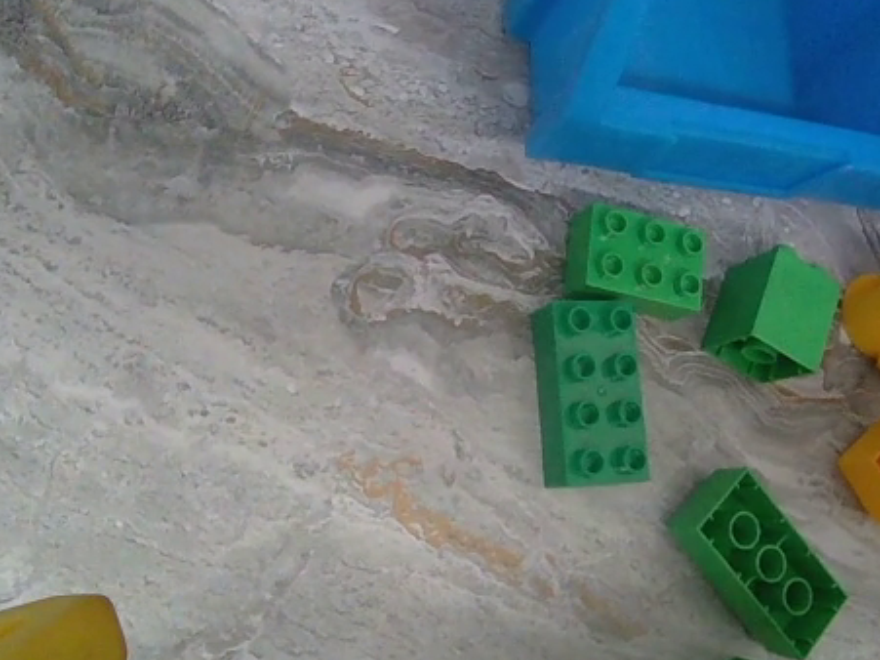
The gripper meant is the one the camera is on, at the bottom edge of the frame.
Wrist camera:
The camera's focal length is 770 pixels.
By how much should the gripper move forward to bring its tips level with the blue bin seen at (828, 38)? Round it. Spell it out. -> Eleven inches
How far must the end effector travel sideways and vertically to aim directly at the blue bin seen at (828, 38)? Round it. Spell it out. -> Right by five inches; up by two inches
